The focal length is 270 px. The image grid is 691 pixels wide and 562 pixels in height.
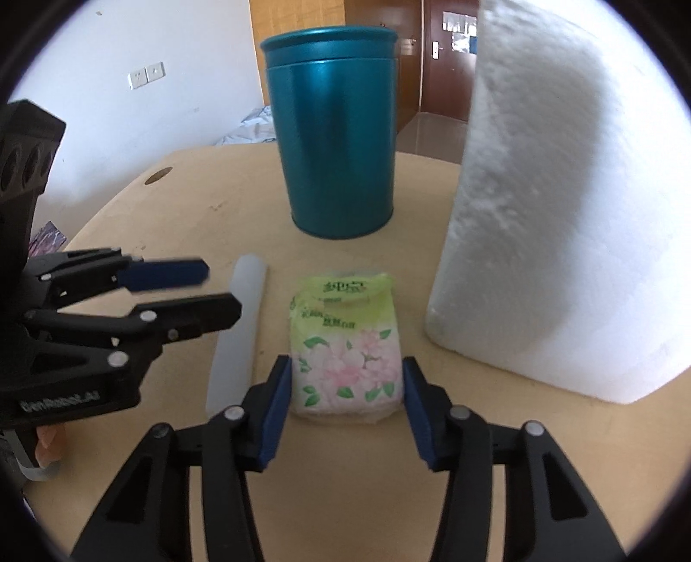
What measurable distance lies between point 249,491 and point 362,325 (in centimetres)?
9.6

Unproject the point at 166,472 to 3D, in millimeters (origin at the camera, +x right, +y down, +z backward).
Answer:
(-48, 48, -46)

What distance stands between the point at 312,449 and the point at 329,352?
0.151ft

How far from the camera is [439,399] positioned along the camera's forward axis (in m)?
0.085

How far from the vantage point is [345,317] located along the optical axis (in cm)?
12.1

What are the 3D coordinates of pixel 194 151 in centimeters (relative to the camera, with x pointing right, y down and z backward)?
(-27.9, -26.1, -37.3)

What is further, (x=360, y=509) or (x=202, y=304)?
(x=202, y=304)

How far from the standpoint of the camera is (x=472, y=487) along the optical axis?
1.77 inches

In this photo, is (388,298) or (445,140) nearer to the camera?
(388,298)

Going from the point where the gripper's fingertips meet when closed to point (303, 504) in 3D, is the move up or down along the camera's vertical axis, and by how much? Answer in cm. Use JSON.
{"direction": "down", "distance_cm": 5.5}

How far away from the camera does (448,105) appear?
2712 millimetres

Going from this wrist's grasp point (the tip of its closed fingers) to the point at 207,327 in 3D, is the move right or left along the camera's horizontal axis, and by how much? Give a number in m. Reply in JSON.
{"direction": "left", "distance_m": 0.067}

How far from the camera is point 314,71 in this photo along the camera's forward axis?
0.100m

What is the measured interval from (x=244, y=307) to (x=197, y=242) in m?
0.097

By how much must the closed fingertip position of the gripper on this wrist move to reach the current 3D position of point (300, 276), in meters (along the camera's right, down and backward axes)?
(-0.030, -0.048, -0.038)

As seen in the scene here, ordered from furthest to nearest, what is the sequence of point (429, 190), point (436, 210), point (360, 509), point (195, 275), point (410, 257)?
point (429, 190), point (436, 210), point (410, 257), point (195, 275), point (360, 509)

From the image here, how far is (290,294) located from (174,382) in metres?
0.090

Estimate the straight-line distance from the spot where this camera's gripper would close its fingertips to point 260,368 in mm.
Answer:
46

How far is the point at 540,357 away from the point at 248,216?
23.3 cm

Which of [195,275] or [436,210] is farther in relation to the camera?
[436,210]

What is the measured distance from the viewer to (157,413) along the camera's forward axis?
4.36 inches

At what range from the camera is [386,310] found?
0.122 metres

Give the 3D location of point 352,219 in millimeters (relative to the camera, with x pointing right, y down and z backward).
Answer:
(4, -51, -176)

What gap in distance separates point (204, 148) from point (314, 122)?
38.2cm

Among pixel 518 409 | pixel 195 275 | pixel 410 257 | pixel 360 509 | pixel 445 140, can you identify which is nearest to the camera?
pixel 360 509

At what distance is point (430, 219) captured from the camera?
0.652 ft

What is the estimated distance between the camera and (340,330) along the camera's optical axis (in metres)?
0.118
